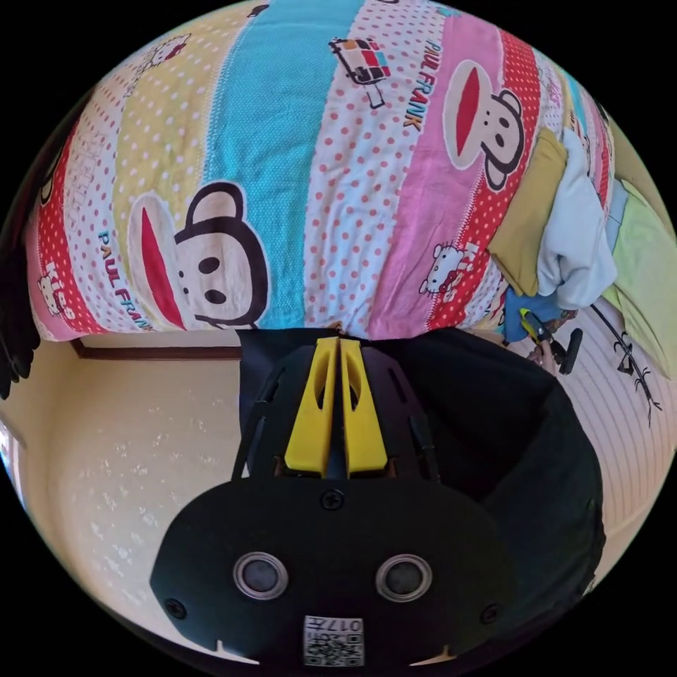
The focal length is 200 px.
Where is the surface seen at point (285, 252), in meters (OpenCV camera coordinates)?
(-0.069, -0.115, 0.220)

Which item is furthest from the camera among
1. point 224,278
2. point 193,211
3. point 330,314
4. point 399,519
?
point 330,314

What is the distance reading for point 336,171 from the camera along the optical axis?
0.18 m

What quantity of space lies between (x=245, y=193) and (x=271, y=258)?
0.08 metres

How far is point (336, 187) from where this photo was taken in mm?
191

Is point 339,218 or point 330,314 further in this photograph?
point 330,314

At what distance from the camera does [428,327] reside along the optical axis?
37.4 centimetres

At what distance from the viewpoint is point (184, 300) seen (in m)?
0.21

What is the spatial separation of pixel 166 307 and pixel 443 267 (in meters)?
0.43

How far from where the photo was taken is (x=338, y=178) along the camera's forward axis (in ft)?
0.60

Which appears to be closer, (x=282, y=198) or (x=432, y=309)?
(x=282, y=198)

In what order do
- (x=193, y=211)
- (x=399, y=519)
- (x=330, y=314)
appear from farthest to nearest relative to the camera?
(x=330, y=314) → (x=193, y=211) → (x=399, y=519)

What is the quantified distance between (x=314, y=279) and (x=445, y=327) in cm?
29.3

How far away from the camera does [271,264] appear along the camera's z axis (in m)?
0.22

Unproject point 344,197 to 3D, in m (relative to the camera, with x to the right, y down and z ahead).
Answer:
(0.003, -0.181, 0.201)

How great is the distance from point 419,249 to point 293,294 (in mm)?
195

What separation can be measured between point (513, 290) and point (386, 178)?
43.5cm

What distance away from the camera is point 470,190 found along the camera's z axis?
0.20m

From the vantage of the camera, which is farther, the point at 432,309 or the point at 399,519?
the point at 432,309

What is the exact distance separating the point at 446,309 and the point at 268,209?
0.35 m

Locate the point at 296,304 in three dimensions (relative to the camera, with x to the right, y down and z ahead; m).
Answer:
(-0.063, -0.059, 0.267)

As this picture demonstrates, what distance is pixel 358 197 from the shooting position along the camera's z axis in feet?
0.67

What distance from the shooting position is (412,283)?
0.30 m
